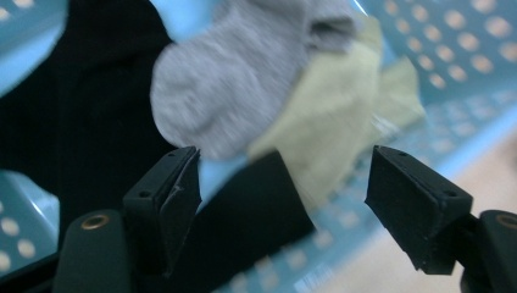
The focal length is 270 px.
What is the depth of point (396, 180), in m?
0.081
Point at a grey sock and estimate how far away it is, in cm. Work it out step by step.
Position in the image: (224, 75)
Opposite edges: (212, 25), (286, 99)
Apparent size = sqrt((286 - 212)^2 + (99 - 25)^2) = 105 px
Actual size ≈ 6.6 cm
Distance = focal length * actual size / apparent size = 270 * 6.6 / 105 = 17.0 cm
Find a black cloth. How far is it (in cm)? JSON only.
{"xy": [81, 141], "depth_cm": 15.7}
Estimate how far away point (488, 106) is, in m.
0.137
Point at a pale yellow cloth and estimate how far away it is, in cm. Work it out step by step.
Position in the image: (323, 131)
Opposite edges: (301, 76), (365, 146)
Apparent size = sqrt((365 - 301)^2 + (146 - 76)^2) = 95 px
Actual size ≈ 6.3 cm
Distance = focal length * actual size / apparent size = 270 * 6.3 / 95 = 17.9 cm
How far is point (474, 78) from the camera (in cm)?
16.0
